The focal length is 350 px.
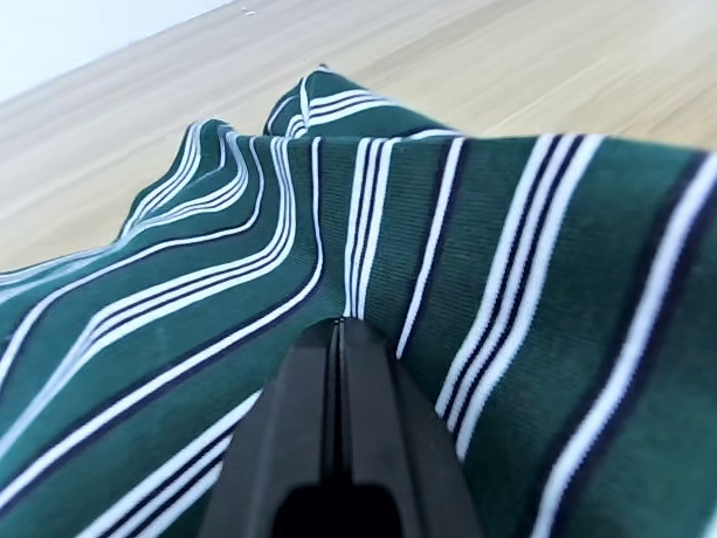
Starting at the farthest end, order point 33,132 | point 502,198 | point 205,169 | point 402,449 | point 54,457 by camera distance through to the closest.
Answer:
point 33,132, point 205,169, point 54,457, point 502,198, point 402,449

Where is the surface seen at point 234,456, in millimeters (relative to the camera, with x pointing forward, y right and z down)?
(59, -21, 32)

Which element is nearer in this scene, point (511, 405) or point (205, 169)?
point (511, 405)

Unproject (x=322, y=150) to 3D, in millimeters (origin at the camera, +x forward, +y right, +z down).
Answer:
(113, -11, -37)

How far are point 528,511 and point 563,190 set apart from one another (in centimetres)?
6.6

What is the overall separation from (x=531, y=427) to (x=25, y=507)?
14.3cm

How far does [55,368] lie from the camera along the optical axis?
12.9 centimetres

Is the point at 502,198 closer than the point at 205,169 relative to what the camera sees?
Yes

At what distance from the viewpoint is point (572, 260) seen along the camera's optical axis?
0.223 ft

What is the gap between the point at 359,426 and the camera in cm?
6.0

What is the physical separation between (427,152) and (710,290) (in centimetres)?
6.0

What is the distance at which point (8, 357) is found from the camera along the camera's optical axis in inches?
5.26

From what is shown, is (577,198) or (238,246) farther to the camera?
(238,246)

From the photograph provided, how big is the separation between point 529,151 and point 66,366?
0.163m

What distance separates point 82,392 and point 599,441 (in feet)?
0.473

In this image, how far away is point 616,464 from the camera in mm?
63

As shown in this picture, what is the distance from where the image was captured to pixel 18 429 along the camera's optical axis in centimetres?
11.6

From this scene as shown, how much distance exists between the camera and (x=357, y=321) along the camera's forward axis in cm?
9.3

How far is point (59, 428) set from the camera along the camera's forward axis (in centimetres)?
11.0

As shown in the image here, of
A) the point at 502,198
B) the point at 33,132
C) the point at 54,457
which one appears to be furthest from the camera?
the point at 33,132

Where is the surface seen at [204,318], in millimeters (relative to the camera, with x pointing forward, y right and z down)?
(114, -50, 16)

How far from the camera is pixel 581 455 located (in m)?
0.066
